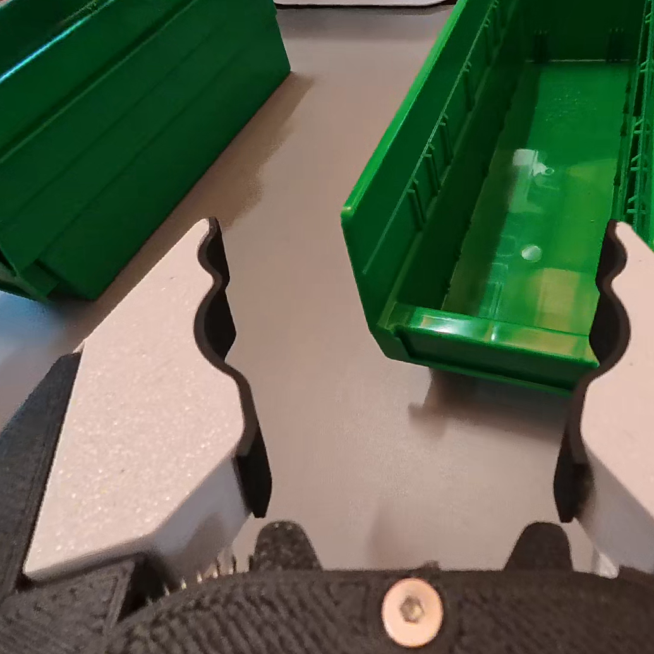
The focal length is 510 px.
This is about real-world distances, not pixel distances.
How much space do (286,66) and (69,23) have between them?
16.1cm

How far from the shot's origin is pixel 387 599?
55 millimetres

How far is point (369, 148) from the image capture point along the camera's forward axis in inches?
14.04

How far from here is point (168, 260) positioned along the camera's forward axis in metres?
0.11

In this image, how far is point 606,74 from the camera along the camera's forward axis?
0.32 metres

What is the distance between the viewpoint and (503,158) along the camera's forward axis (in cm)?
30.4

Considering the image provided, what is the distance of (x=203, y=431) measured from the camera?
0.257 feet

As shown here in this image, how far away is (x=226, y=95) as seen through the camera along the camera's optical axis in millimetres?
393

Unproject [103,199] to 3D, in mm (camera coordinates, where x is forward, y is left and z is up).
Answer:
(330, 131, 82)

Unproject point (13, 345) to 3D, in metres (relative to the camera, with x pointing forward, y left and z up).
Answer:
(0.356, 0.185, -0.006)

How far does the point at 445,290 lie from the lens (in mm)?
264

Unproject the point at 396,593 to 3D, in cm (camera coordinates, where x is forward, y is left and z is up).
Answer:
(5.5, -0.8, -2.6)

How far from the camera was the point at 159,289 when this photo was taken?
0.11m
